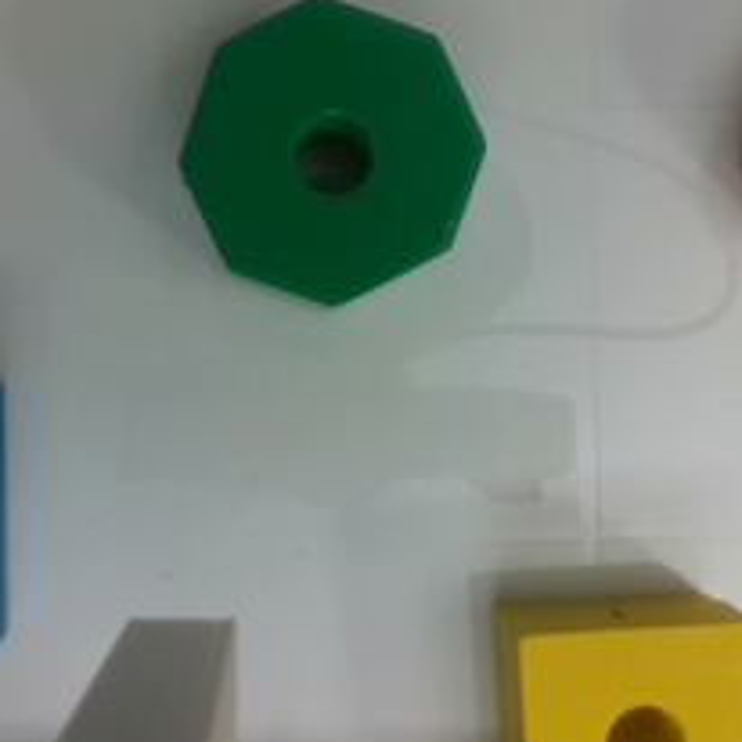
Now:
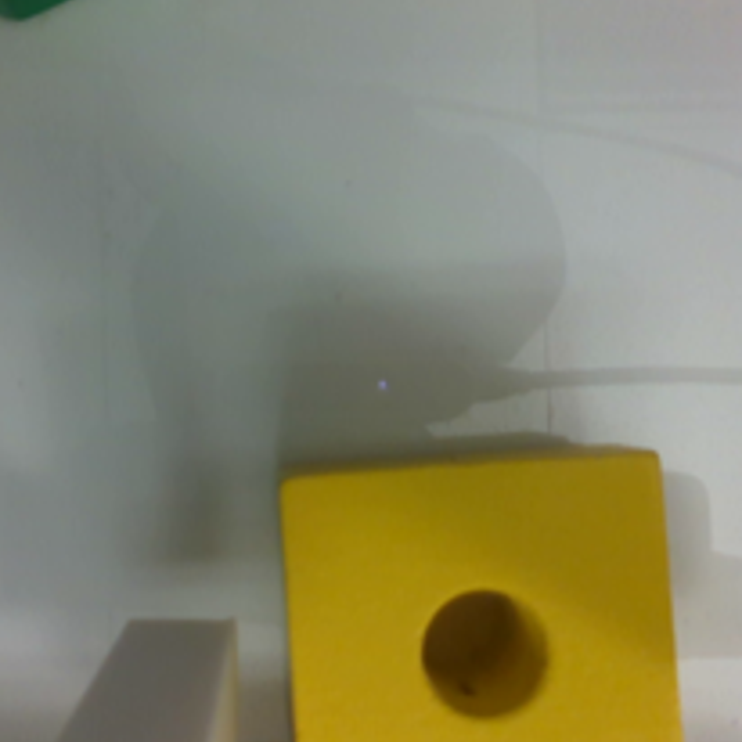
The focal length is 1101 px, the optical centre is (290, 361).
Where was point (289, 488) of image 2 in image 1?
[524, 642]
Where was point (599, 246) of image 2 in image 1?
[712, 457]
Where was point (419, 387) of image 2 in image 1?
[588, 551]
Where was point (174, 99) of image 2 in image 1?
[426, 359]
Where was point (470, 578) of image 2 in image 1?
[637, 697]
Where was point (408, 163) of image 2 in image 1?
[582, 401]
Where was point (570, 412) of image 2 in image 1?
[690, 568]
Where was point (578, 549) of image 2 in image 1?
[705, 681]
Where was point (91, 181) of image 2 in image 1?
[371, 415]
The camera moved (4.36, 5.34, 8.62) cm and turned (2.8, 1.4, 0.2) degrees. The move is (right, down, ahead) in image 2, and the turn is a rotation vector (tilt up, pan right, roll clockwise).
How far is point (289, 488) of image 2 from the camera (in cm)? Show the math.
Match in image 1: (524, 642)
Lens distortion: small
Without the rotation = (524, 642) rotated by (-2.8, -1.4, -0.2) degrees = (500, 698)
Parallax in x = 500 − 289 = 211 px
Pixels from centre = 500 − 290 = 210 px
Depth = (focal length × move right − pixels from centre × move ahead) / parallax = (1101 × 4.36 − 210 × 8.62) / 211 = (4800.36 − 1810.2) / 211 = 2990.16 / 211 = 14.2 cm
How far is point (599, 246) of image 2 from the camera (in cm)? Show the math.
Match in image 1: (712, 457)
Lens distortion: small
Without the rotation = (712, 457) rotated by (-2.8, -1.4, -0.2) degrees = (684, 509)
Parallax in y = 509 − 246 = 263 px
Pixels from centre = 509 − 361 = 148 px
Depth = (focal length × move down − pixels from centre × move ahead) / parallax = (1101 × 5.34 − 148 × 8.62) / 263 = (5879.34 − 1275.76) / 263 = 4603.58 / 263 = 17.5 cm
